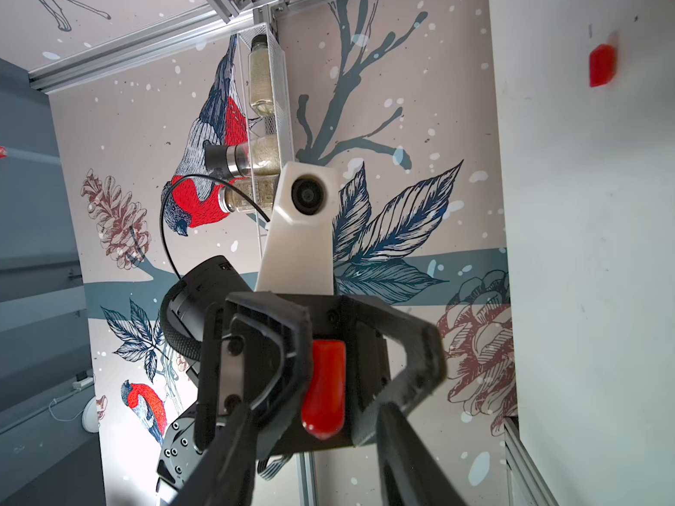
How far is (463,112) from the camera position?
1.613 feet

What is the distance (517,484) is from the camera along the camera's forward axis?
19.06 inches

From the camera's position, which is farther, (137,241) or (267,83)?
(137,241)

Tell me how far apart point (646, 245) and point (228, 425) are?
0.809ft

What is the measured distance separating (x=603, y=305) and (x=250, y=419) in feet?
0.864

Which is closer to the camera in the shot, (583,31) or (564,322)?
(583,31)

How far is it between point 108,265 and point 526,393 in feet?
2.779

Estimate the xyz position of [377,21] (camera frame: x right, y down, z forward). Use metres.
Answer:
(0.066, -0.372, 0.507)

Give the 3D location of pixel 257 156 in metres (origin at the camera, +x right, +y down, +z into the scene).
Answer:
(-0.137, -0.152, 0.483)

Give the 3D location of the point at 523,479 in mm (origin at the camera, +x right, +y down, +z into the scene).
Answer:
(273, 315, 460)

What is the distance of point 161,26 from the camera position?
1.789 feet

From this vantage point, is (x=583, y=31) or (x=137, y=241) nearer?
(x=583, y=31)

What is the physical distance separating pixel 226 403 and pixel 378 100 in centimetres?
52.3

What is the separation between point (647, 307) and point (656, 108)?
0.355ft

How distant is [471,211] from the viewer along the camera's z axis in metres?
0.509

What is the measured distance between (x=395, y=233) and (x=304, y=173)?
1.316ft

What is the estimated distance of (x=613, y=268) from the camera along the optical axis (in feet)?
0.716

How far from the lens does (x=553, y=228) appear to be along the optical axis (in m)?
0.288

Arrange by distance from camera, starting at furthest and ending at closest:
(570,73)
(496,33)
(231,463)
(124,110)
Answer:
(124,110) → (496,33) → (570,73) → (231,463)

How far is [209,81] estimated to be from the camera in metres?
0.567

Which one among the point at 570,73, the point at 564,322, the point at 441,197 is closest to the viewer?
the point at 570,73

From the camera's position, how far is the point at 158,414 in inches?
26.17

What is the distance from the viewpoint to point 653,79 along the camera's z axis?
179 mm
